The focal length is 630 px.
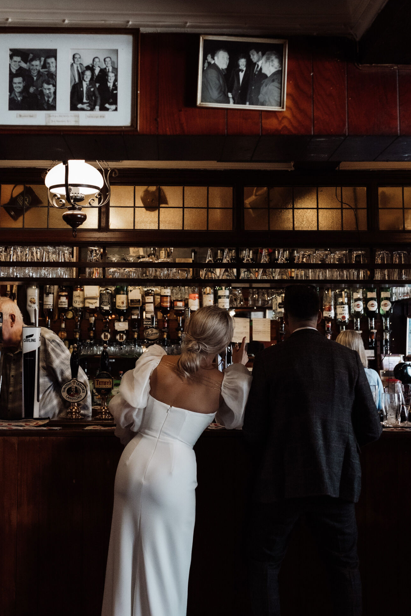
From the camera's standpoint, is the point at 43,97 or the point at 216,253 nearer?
the point at 43,97

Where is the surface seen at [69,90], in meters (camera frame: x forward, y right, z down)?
(3.03, -0.66, -1.05)

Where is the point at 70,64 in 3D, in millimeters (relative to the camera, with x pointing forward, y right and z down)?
(3027, -648, -1172)

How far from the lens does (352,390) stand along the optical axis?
8.56 ft

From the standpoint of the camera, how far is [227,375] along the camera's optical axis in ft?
8.90

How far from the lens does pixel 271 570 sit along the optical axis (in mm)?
2629

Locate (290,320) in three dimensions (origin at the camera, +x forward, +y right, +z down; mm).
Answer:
(2735, 365, 54)

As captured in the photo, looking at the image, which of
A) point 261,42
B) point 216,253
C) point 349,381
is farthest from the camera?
point 216,253

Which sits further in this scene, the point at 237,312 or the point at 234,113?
the point at 237,312

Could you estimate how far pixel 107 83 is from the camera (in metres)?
3.03

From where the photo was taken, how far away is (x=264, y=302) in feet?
19.7

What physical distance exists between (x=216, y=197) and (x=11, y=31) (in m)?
3.05

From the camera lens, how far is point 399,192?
19.6 feet

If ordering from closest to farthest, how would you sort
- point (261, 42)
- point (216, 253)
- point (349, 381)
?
1. point (349, 381)
2. point (261, 42)
3. point (216, 253)

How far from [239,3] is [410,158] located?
125 cm

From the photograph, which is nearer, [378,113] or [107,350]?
[378,113]

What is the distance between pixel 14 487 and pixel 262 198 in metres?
3.71

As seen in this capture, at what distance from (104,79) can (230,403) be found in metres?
1.65

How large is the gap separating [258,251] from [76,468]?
3248 mm

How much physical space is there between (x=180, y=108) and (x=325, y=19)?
0.81m

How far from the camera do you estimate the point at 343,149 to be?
335 centimetres

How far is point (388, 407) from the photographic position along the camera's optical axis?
3.68 meters

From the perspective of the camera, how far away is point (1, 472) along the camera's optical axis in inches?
118
